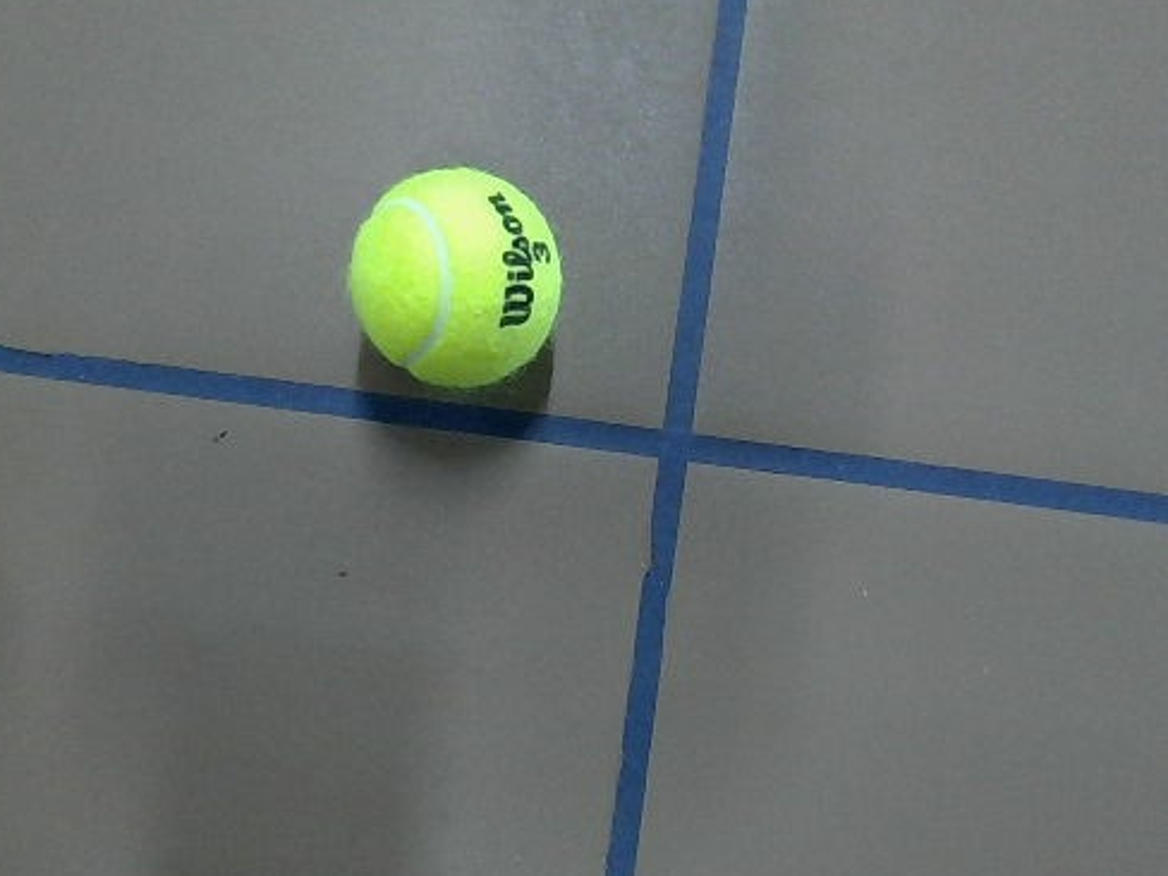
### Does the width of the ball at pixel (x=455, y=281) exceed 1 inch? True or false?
True

